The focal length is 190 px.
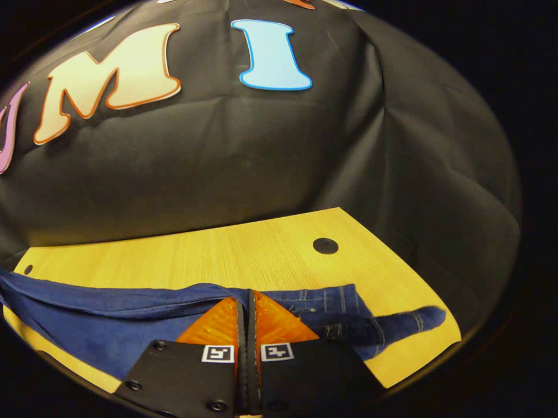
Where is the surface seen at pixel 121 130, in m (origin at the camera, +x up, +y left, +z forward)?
(0.175, 0.284, 0.226)

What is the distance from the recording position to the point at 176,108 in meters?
0.26

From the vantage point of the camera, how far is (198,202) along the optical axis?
1.244ft

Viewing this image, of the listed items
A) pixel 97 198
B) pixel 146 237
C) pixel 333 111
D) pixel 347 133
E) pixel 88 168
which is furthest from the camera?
pixel 347 133

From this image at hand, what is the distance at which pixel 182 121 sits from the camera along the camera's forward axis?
0.925 feet

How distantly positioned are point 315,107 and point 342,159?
20.3 cm

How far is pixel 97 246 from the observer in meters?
0.29

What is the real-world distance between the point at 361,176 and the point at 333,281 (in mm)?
444

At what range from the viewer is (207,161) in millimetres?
343

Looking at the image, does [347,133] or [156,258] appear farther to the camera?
[347,133]

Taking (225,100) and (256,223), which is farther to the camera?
(256,223)

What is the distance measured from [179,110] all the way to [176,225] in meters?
0.29

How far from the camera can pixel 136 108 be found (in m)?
0.22

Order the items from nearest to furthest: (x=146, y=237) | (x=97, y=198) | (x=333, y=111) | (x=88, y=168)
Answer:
1. (x=88, y=168)
2. (x=97, y=198)
3. (x=146, y=237)
4. (x=333, y=111)

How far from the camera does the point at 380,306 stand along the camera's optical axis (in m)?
0.23

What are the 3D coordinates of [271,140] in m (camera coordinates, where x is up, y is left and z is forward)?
(0.170, 0.012, 0.384)

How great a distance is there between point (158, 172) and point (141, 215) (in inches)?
4.82

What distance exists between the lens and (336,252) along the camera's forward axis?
36.9cm

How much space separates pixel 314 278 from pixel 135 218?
1.301ft

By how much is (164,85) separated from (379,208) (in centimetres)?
85.5

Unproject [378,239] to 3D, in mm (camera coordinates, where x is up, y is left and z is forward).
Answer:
(-81, -248, 410)

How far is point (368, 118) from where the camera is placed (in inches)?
20.01
